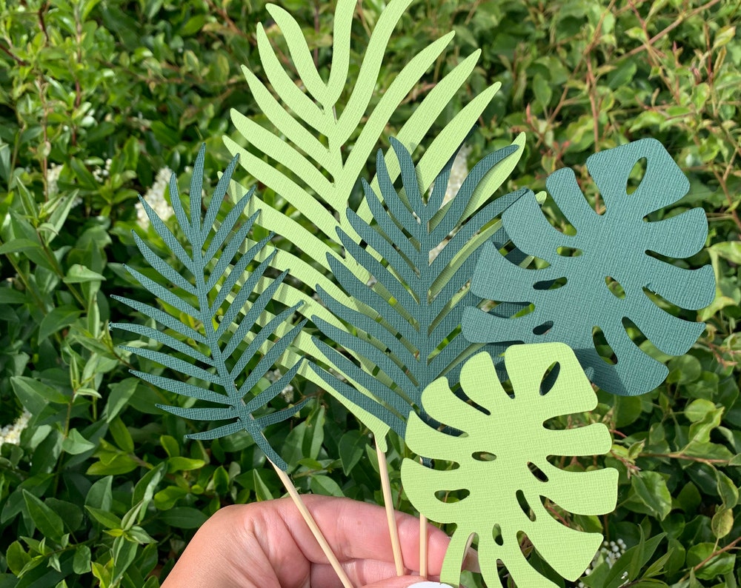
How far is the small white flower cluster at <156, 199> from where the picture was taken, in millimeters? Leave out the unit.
454
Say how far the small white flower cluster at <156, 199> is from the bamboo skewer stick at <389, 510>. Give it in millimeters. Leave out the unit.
220
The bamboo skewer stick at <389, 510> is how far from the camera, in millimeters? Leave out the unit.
295
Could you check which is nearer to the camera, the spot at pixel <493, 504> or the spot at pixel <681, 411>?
spot at pixel <493, 504>
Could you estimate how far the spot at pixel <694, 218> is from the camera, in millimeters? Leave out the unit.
260
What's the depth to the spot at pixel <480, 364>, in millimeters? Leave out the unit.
268
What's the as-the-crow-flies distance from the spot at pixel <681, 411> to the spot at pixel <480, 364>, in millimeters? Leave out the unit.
153
